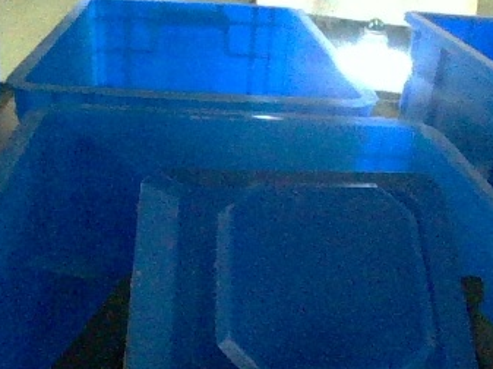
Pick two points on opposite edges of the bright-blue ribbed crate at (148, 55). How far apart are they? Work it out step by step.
True size ≈ 32.4 cm
Opposite edges: (29, 56), (334, 55)
Size in the image = √((334 - 29)² + (56 - 55)²) = 305 px
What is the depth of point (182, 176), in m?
0.082
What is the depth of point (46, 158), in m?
0.454
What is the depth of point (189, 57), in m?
0.904
